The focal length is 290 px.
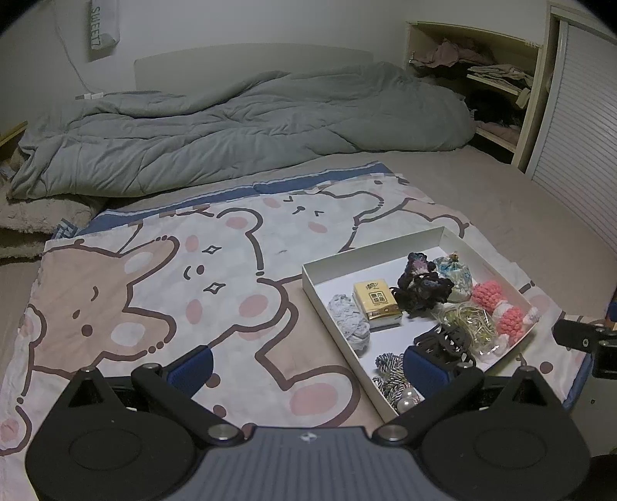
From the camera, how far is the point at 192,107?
0.855 metres

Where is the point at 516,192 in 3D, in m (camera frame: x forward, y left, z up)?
(0.807, -0.758, 0.323)

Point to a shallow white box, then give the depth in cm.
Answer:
(370,249), 48.4 cm

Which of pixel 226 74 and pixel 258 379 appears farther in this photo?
pixel 226 74

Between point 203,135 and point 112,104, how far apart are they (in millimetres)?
394

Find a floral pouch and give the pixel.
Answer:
(456, 276)

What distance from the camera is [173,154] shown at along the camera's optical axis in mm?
691

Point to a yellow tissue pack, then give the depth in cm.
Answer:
(376, 303), 41.0 cm

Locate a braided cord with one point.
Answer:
(390, 365)

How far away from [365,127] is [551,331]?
2.796ft

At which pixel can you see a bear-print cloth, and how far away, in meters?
[162,278], 0.468 meters

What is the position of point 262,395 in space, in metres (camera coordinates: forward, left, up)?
(0.331, 0.056, -0.140)

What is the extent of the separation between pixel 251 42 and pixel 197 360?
1.358 meters

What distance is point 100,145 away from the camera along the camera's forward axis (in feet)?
1.920

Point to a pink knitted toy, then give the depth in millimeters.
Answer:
(497, 306), 392 millimeters

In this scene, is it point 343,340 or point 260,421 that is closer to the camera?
point 260,421

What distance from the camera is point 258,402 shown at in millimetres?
325

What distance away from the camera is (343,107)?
3.054 feet

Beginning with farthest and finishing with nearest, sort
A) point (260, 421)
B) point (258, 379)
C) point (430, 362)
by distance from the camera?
point (258, 379) → point (260, 421) → point (430, 362)

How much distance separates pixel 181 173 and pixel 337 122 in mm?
532

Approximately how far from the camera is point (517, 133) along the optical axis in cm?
93.4

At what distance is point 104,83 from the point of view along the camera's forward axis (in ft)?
2.466

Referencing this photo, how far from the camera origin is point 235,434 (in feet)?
0.197
